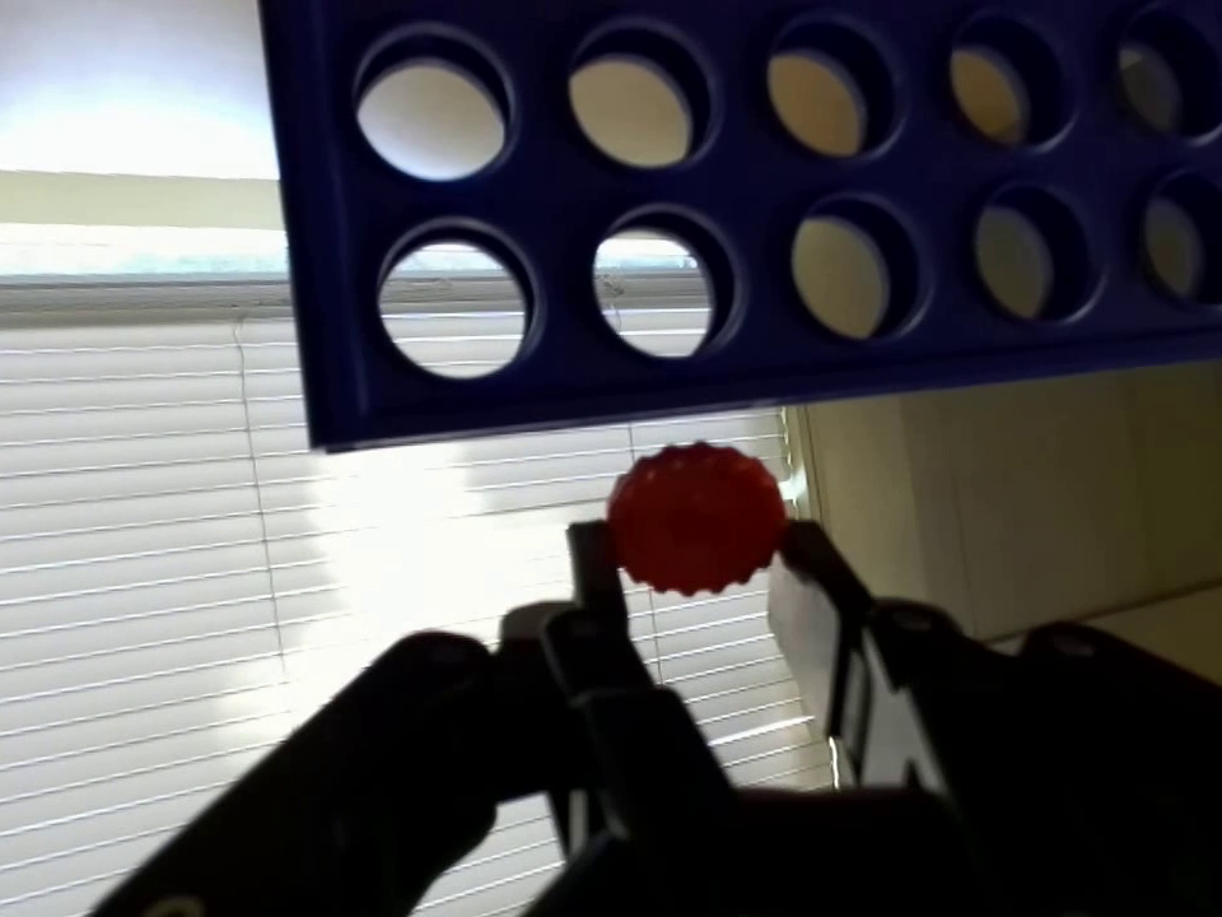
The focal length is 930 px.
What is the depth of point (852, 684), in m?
0.13
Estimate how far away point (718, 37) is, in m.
0.17
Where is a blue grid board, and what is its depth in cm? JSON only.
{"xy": [555, 195], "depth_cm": 16.1}
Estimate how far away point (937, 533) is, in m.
0.90
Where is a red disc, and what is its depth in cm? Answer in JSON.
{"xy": [696, 504], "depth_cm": 15.3}
